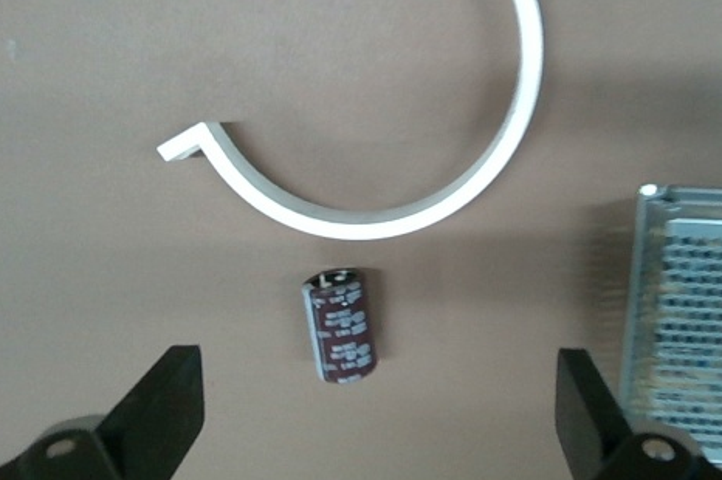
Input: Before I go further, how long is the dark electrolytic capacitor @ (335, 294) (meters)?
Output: 0.052
